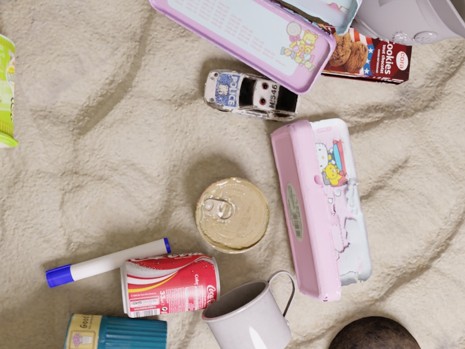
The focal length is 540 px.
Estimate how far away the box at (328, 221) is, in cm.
61.6
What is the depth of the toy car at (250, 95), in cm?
61.5
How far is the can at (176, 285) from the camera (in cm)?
60.2
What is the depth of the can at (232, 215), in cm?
61.8
